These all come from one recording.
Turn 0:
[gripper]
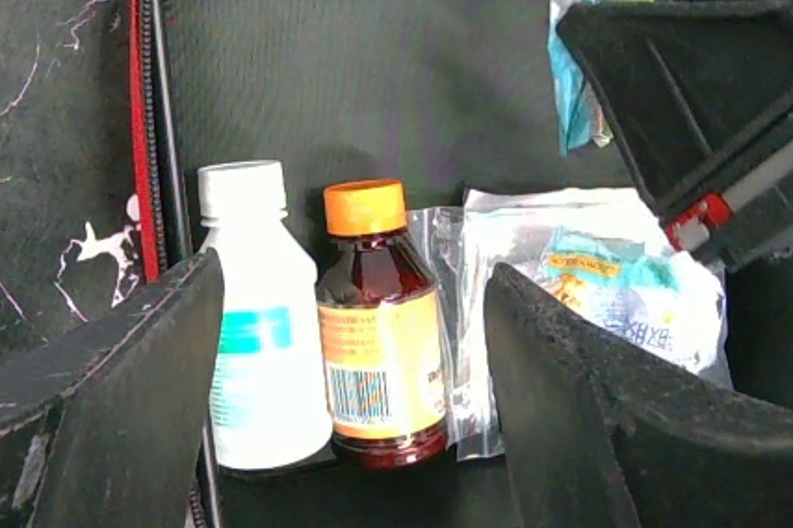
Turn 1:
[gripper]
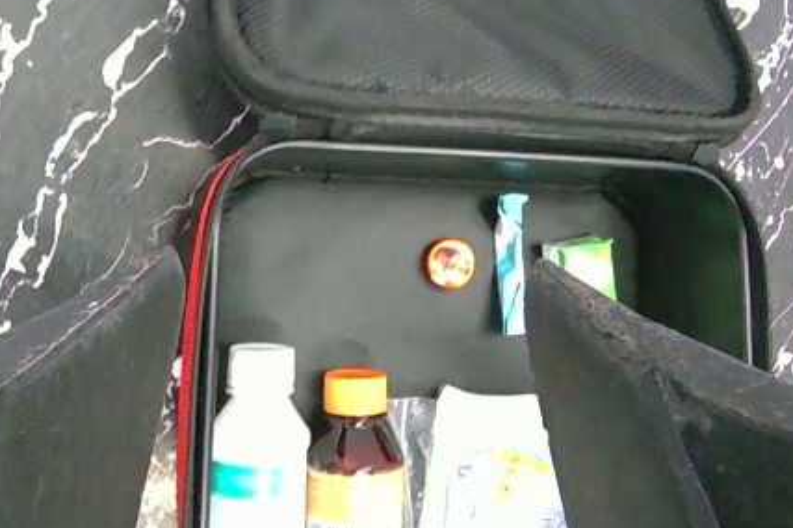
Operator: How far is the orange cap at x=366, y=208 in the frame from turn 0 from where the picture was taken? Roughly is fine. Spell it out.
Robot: Ten inches
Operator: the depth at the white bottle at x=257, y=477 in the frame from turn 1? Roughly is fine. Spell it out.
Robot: Twelve inches
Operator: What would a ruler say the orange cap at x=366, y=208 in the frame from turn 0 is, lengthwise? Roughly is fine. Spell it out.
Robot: One inch
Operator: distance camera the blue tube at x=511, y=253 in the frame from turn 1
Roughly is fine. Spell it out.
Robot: Fifteen inches
